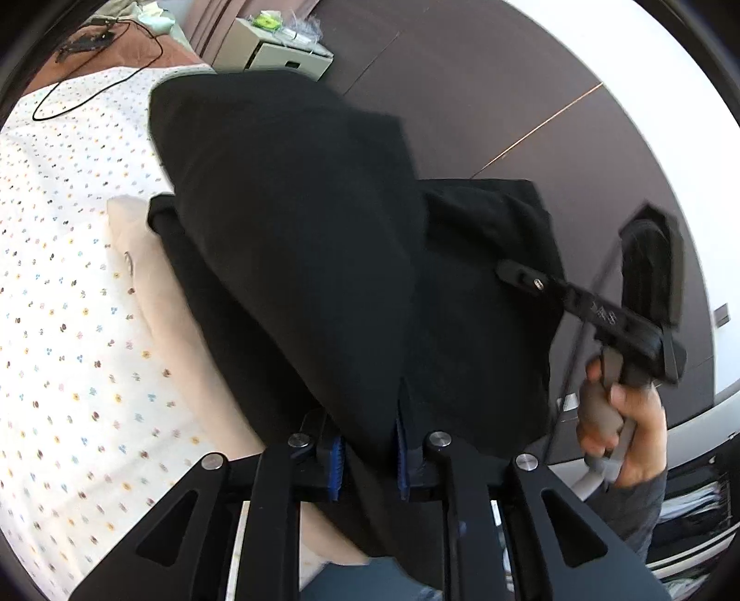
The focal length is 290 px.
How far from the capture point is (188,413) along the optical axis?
0.18 m

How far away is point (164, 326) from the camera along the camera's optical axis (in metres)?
0.17

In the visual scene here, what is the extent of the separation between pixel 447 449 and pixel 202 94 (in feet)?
0.63

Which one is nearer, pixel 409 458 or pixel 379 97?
pixel 409 458

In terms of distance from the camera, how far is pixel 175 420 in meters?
0.17

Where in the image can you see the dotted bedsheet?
[69,277]

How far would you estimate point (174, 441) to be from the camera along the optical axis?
16.1 centimetres

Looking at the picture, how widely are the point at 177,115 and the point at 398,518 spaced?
23.2 centimetres

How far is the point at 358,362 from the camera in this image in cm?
9.5

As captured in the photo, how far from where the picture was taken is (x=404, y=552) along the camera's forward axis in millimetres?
107

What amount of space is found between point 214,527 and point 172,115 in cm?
18.6

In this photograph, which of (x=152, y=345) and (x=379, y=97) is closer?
(x=152, y=345)

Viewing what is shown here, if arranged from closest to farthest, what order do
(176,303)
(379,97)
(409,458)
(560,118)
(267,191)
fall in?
1. (409,458)
2. (267,191)
3. (176,303)
4. (560,118)
5. (379,97)

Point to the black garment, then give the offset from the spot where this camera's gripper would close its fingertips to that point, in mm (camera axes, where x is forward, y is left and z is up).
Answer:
[296,241], offset (-35, 24, 60)

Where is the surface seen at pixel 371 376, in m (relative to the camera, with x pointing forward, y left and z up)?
(0.096, -0.002, -0.021)

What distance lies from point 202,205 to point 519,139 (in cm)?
105.6

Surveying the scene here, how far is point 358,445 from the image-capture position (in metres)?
0.09

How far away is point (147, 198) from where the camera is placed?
0.23 meters

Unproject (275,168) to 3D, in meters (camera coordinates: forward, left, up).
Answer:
(0.097, 0.036, 0.057)
